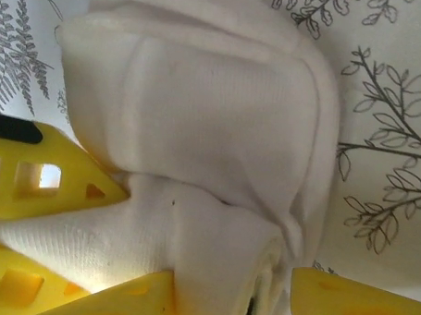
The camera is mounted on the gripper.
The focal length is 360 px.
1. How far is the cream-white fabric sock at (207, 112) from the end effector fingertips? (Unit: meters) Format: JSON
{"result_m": 0.045}
